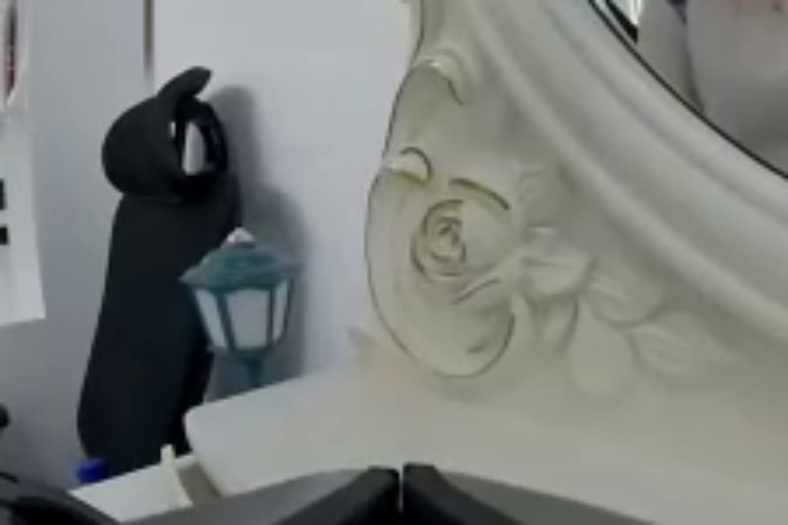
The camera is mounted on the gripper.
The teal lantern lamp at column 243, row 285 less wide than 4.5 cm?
no
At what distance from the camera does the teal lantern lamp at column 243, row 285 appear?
approx. 33.6 cm
